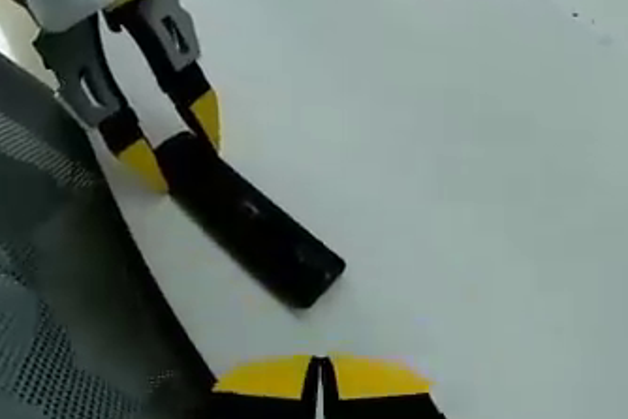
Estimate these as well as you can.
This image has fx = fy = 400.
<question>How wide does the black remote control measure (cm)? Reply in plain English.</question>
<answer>Width-wise, the black remote control comes in at 3.8 cm.</answer>
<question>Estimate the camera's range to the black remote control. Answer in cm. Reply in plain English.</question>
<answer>From the look of it, the black remote control is 23.3 cm from the camera.</answer>
